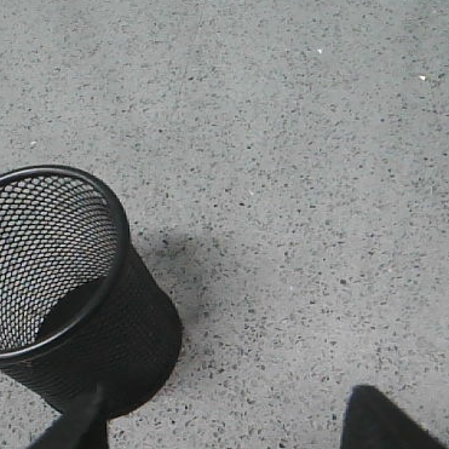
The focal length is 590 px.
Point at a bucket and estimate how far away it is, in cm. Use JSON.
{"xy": [36, 286], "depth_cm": 31.1}
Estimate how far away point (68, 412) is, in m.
0.10
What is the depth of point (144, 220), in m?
0.35
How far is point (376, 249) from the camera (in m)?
0.31
